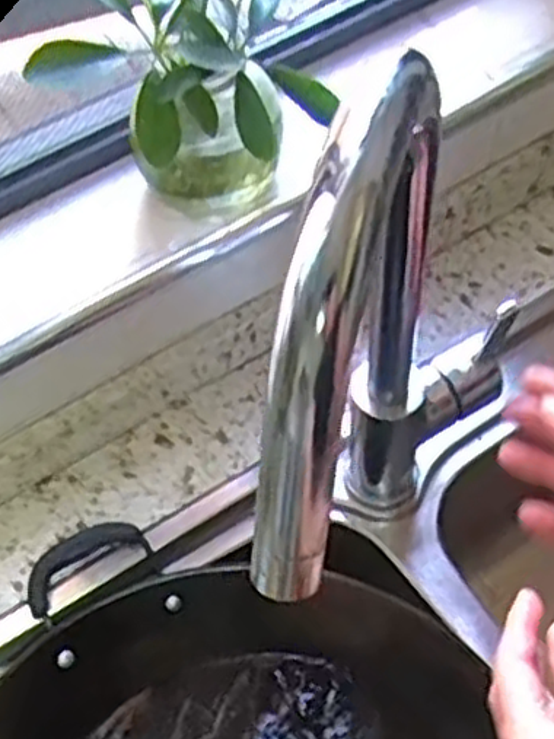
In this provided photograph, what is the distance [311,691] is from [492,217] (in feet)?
1.191

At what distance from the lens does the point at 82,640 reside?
54.8 cm

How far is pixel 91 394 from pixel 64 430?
2.8 cm

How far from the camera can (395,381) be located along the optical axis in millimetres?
506

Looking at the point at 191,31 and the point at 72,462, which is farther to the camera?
the point at 72,462

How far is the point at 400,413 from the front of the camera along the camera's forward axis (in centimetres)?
51.4

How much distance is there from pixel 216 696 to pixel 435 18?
475 mm

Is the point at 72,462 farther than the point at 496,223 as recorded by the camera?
No

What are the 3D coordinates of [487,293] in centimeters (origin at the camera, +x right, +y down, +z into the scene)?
(14.9, -5.2, 67.4)

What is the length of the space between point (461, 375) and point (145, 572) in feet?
0.736

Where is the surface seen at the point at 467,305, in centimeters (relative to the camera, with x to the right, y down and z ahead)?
(13.4, -4.4, 67.1)

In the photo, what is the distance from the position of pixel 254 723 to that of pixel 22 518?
7.72 inches

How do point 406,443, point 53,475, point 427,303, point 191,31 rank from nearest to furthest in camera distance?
point 191,31
point 406,443
point 53,475
point 427,303

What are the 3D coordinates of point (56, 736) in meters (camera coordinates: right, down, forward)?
(-0.130, 0.215, 0.527)

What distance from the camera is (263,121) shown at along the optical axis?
0.480m

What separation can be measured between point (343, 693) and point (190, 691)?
0.308 ft

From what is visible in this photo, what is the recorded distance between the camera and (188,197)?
574 millimetres

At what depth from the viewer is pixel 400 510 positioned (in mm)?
595

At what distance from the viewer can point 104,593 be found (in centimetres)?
55.8

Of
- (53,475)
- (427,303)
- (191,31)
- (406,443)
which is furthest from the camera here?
(427,303)

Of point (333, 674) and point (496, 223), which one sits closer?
point (333, 674)

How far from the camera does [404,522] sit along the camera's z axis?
59.3 cm

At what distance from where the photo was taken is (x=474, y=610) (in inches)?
21.90
